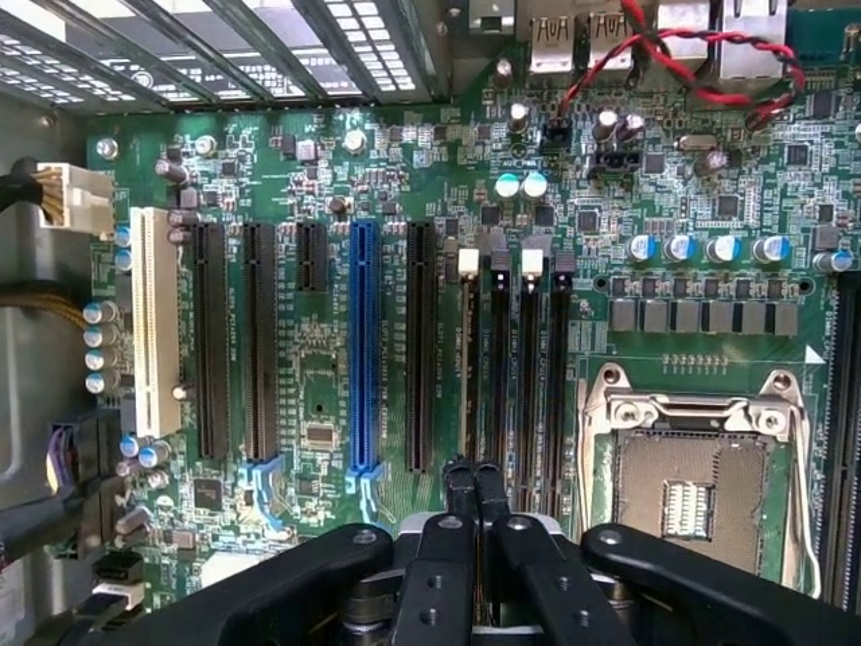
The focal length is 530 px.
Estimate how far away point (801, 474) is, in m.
0.18
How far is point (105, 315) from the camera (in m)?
0.21
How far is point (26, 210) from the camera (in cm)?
19.1
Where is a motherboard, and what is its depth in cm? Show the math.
Pixel: (359, 295)
Edge pixels: (92, 333), (836, 319)
Apparent size = sqrt((836 - 92)^2 + (333 - 319)^2) = 744 px
Physical size ≈ 27.0 cm
Distance from the camera = focal length * physical size / apparent size = 530 * 27.0 / 744 = 19.2 cm
